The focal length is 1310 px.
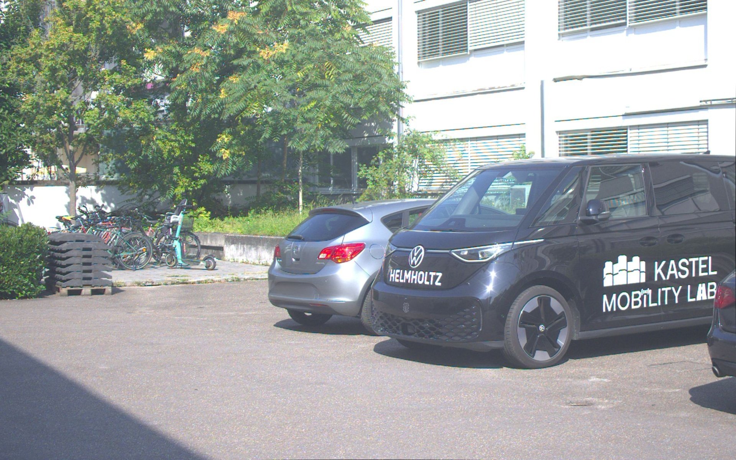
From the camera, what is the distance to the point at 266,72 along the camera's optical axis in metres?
28.5

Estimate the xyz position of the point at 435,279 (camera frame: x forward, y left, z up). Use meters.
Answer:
(11.83, -0.63, -0.48)

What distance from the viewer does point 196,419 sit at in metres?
9.09

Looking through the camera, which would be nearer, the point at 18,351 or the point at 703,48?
the point at 18,351

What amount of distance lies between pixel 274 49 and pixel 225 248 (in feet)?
14.7

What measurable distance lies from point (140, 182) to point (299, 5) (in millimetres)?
5977

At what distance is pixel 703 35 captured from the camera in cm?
2362

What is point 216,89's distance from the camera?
2924cm

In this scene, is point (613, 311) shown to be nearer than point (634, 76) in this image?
Yes

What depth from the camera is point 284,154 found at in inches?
1211

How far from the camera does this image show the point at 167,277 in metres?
22.9

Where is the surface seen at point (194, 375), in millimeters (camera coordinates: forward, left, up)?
(11272, 1469, -1281)

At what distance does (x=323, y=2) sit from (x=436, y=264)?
19.7m

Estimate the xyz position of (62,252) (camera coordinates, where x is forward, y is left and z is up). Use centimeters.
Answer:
(2104, 485, -43)

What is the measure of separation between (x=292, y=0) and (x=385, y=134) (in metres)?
4.60

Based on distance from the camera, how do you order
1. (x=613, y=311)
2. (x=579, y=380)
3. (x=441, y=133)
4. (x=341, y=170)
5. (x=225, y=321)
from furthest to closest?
1. (x=341, y=170)
2. (x=441, y=133)
3. (x=225, y=321)
4. (x=613, y=311)
5. (x=579, y=380)

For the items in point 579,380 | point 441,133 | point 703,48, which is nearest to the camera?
point 579,380

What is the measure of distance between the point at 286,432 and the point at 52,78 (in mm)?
20140

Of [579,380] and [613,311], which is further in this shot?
[613,311]

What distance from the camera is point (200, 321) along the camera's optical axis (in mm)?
16504

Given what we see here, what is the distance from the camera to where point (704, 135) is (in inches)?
927

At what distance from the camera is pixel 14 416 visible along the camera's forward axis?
30.0ft

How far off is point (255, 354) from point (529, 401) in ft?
11.7
